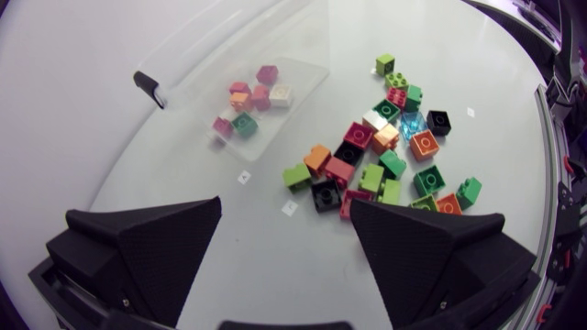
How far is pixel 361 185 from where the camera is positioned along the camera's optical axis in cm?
21.9

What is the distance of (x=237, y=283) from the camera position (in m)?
0.224

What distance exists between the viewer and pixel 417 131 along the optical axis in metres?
0.241

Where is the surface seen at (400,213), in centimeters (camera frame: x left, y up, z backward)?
(-4.1, -2.3, -6.3)

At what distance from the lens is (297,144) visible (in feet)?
1.002

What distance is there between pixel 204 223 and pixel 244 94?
0.546 ft

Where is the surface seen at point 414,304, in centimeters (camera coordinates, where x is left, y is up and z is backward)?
(-4.3, -5.2, -4.4)

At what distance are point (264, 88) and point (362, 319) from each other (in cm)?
30.1

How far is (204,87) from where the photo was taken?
159 mm

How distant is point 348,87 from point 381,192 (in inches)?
7.69

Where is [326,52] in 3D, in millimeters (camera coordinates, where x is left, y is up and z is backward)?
(-71, 165, -322)

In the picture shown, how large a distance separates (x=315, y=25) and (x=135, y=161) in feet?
1.542

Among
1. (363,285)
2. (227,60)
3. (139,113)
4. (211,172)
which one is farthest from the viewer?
(139,113)

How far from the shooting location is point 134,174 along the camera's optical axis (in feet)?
1.244

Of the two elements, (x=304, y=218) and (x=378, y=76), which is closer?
(x=304, y=218)

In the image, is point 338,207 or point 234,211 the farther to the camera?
point 234,211

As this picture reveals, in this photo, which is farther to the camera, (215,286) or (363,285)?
(215,286)

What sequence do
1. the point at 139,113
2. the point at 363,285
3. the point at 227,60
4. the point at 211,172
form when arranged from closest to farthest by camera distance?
the point at 227,60 < the point at 363,285 < the point at 211,172 < the point at 139,113

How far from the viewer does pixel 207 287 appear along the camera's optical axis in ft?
0.746

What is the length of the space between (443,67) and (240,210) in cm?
45.7

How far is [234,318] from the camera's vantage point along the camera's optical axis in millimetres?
198

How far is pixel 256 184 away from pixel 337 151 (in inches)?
4.76

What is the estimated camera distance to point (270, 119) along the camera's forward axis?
0.288 metres
